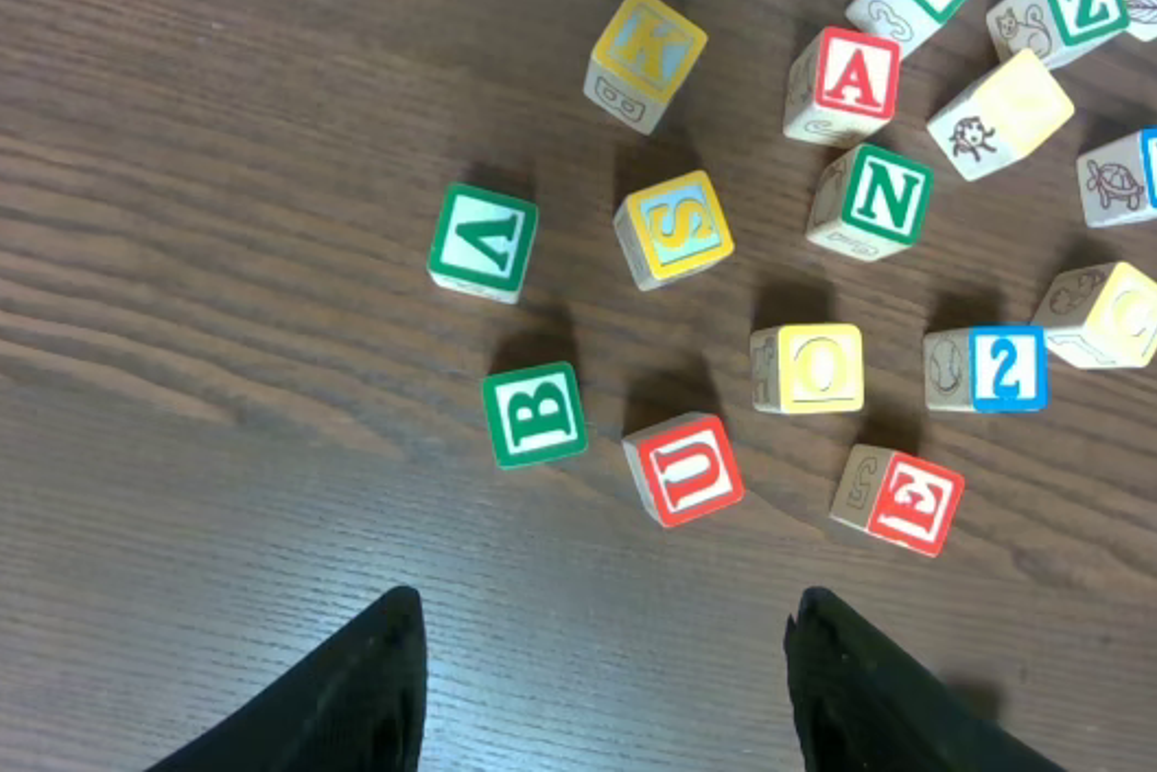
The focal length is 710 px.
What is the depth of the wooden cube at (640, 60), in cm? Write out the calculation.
True size ≈ 2.9 cm
Edges: (603, 37), (679, 84)
Size in pixels = √((679 − 603)² + (84 − 37)²) = 89 px
Distance from the camera = focal length × true size / size in pixels = 710 × 2.9 / 89 = 23.1 cm
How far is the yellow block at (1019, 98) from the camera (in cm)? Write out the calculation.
True size ≈ 3.0 cm
Edges: (996, 72), (1051, 134)
Size in pixels = √((1051 − 996)² + (134 − 72)²) = 83 px
Distance from the camera = focal length × true size / size in pixels = 710 × 3.0 / 83 = 25.7 cm
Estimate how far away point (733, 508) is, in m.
0.267
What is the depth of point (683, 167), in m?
0.267
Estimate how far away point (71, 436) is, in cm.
23.8
